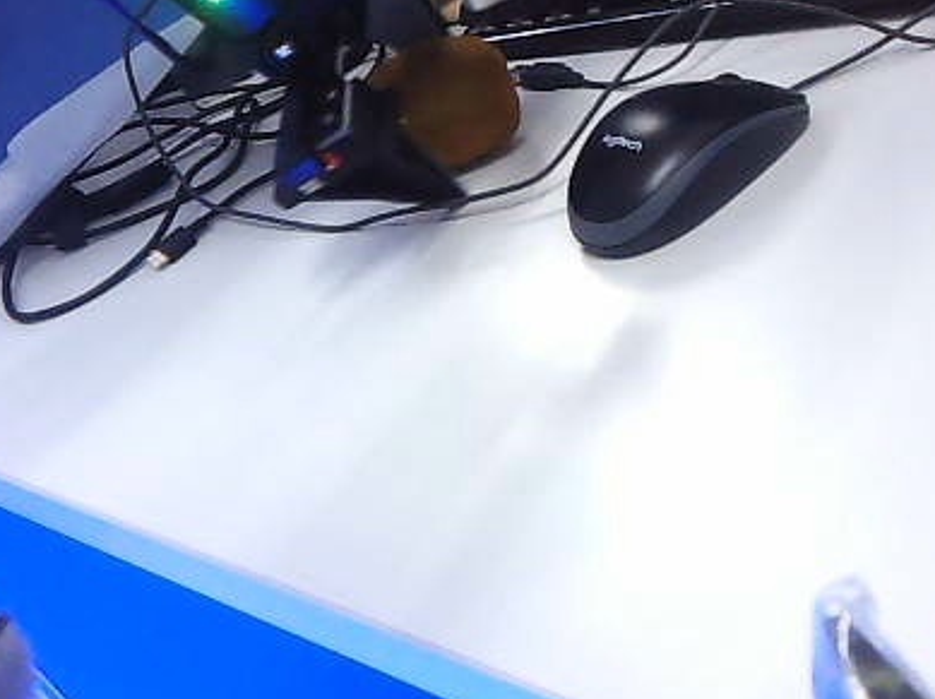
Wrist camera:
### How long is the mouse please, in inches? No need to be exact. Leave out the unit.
4

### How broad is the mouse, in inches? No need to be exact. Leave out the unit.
2

